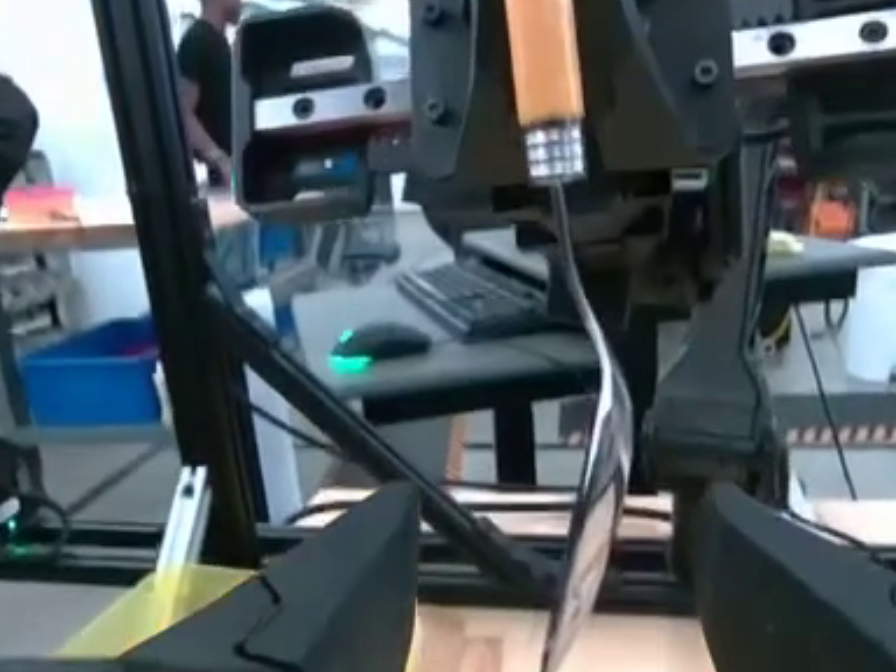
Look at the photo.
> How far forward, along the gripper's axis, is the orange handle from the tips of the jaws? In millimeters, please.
51 millimetres.
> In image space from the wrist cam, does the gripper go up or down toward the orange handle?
Up.
